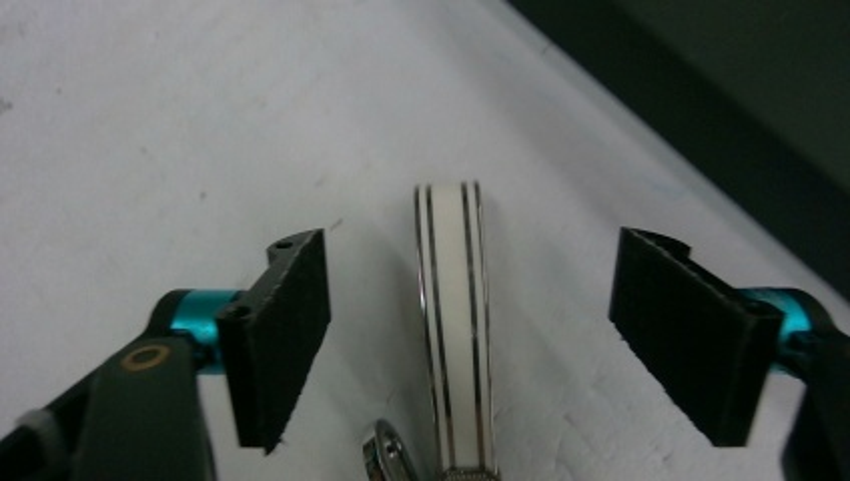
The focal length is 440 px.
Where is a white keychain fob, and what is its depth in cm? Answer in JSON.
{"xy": [456, 323], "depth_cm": 11.4}
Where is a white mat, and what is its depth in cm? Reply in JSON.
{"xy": [151, 131], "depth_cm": 14.3}
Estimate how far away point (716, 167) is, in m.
0.122
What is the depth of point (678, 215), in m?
0.126
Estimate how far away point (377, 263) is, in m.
0.128
